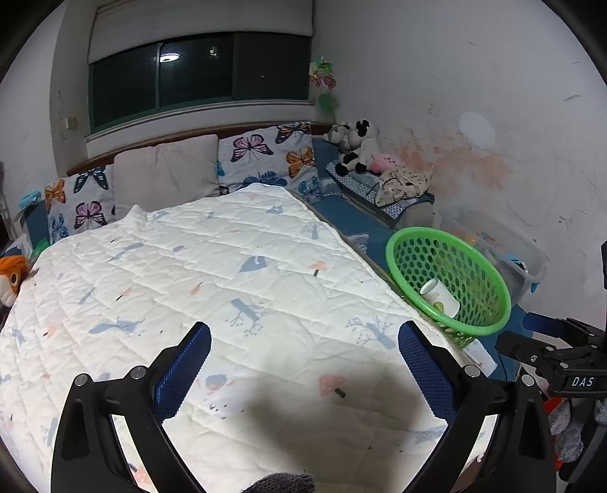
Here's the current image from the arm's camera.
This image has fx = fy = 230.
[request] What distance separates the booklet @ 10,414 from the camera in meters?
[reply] no booklet visible
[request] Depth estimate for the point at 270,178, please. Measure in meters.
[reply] 1.17
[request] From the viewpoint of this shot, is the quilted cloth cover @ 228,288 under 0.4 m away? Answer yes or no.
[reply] yes
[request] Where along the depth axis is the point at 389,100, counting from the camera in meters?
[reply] 1.09
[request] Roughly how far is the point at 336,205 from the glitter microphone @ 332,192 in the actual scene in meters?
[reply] not found
